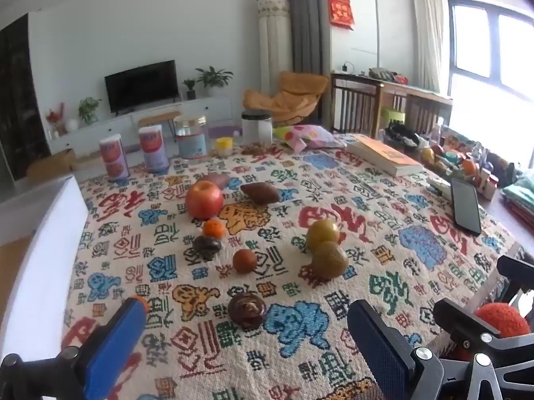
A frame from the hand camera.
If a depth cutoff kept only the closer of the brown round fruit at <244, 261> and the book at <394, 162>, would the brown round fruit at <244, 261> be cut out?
no
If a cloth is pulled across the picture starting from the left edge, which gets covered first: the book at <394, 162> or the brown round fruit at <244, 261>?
the brown round fruit
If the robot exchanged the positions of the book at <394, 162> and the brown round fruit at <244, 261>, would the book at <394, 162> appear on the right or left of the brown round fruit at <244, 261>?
left
